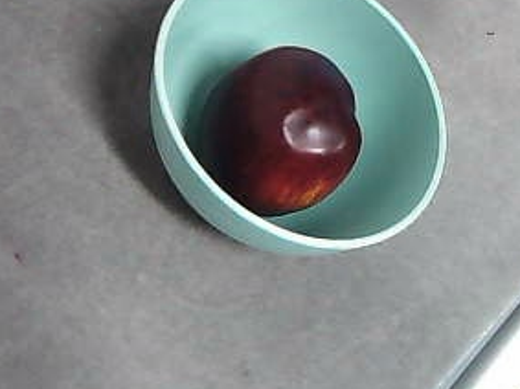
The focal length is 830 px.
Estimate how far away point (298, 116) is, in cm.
30.2
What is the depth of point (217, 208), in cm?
29.5
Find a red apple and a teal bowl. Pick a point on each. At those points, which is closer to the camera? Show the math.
Red apple: pixel (280, 125), depth ~ 30.0 cm
Teal bowl: pixel (250, 6), depth ~ 34.2 cm
Compare the depths: 30.0 < 34.2
Closer to the camera: red apple
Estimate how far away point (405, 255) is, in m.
0.375
